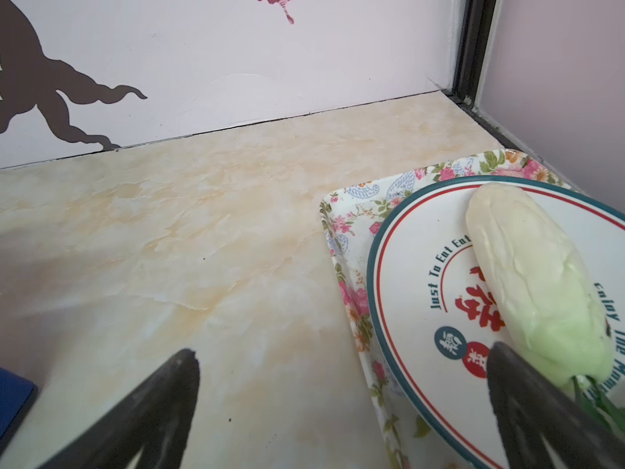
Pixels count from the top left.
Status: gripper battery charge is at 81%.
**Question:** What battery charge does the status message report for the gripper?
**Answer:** The status message reports a gripper battery charge of 81%.

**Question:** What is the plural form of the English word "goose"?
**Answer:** The plural form of "goose" is "geese".

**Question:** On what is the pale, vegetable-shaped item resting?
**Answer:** The pale, vegetable-shaped item is resting on a round white plate.

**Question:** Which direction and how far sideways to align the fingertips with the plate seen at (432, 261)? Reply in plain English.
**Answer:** 66 millimeters right to line up with the plate seen at (432, 261).

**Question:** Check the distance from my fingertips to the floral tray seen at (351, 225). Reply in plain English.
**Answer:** 176 millimeters away.

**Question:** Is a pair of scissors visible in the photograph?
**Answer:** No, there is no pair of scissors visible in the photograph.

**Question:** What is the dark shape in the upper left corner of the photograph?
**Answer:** A dark brown, root-like wall decoration

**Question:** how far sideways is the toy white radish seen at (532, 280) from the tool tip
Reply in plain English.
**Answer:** For the toy white radish seen at (532, 280): 106 millimeters right.

